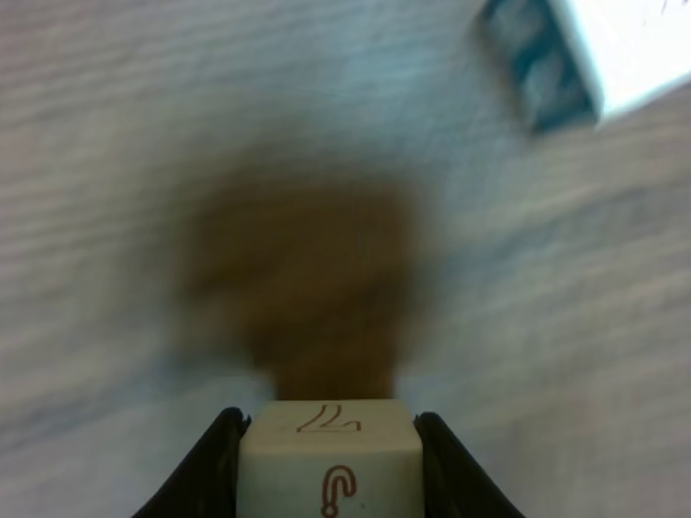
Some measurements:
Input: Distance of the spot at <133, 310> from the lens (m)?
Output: 0.110 meters.
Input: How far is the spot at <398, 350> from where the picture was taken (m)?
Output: 0.113 meters.
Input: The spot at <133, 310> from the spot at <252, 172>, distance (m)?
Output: 0.041 meters.
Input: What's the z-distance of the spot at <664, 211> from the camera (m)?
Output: 0.110 meters.
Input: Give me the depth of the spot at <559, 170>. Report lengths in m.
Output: 0.108 meters.
